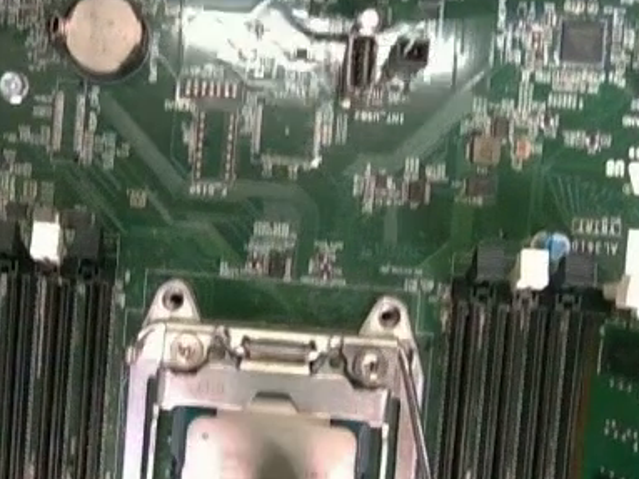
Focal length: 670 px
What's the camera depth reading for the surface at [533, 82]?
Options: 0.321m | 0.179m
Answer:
0.179m
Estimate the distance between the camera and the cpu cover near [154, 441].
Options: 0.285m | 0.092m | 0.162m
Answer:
0.162m
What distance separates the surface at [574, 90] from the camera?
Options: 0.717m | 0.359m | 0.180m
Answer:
0.180m
